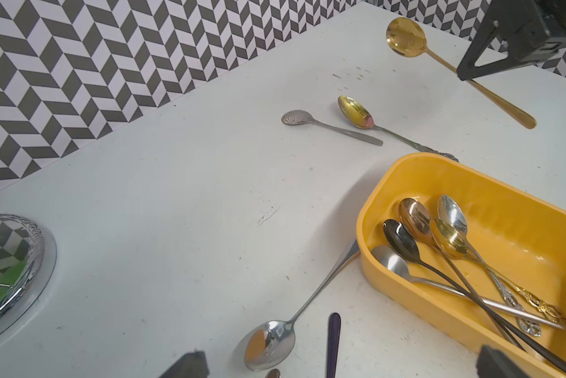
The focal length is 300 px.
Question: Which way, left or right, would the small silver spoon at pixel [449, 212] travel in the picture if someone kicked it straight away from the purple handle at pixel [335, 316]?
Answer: right

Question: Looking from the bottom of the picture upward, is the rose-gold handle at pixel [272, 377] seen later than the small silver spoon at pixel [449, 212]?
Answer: no

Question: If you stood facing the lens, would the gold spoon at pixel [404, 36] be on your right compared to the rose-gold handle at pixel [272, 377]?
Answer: no

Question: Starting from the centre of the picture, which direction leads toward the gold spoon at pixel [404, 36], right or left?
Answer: right

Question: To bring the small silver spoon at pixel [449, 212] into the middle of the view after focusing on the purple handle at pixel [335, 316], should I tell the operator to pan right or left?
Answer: right

